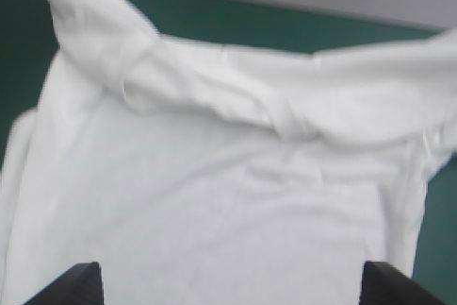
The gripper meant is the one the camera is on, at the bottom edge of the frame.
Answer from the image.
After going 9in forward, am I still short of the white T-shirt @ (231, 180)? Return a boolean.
True
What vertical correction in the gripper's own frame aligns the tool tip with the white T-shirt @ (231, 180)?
3.3in down
